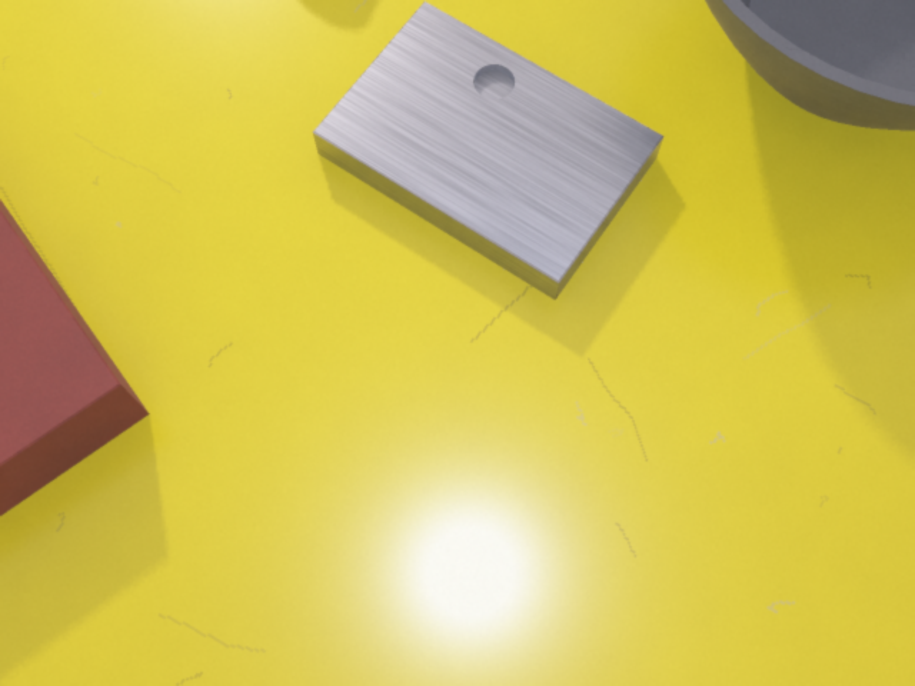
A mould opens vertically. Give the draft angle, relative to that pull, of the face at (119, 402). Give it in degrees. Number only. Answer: 0
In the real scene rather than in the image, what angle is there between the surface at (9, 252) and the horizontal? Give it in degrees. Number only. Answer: 0
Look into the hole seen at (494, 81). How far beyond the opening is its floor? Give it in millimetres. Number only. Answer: 4
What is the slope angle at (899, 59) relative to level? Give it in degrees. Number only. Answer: 0
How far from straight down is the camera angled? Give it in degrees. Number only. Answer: 21
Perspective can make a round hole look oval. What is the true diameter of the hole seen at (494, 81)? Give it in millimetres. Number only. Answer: 13
